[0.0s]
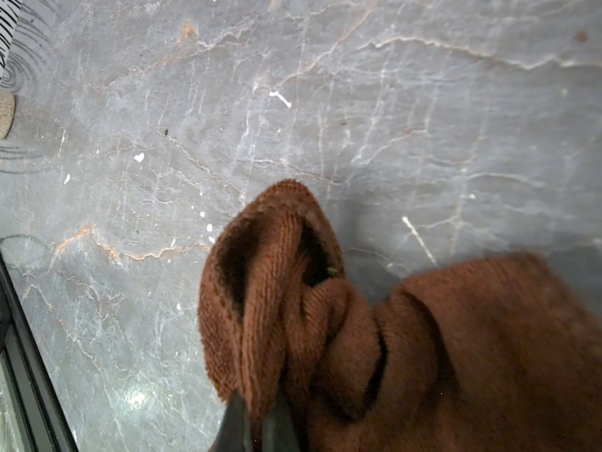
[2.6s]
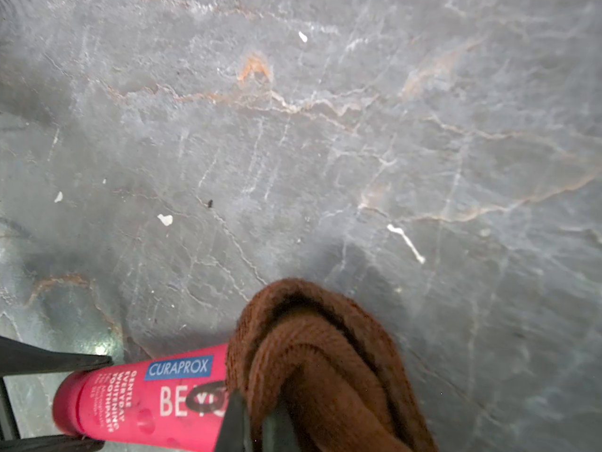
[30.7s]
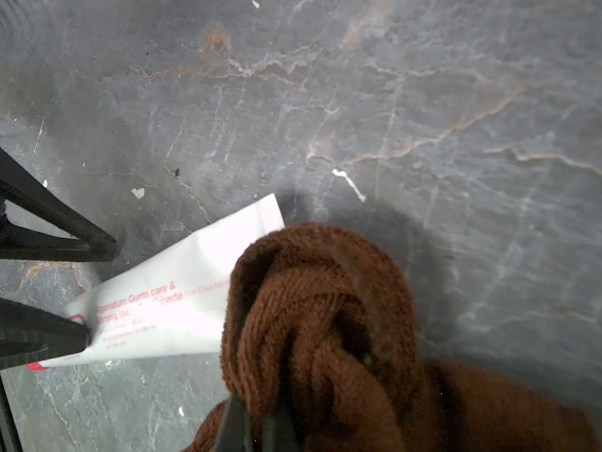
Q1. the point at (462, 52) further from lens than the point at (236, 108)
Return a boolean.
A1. False

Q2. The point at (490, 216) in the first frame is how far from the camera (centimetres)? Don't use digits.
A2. Ten centimetres

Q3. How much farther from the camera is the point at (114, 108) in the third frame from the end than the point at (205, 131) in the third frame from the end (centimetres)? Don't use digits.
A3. Six centimetres

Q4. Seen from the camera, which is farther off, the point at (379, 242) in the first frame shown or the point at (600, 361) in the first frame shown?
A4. The point at (379, 242) in the first frame shown

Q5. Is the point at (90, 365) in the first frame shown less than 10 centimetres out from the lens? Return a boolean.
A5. False

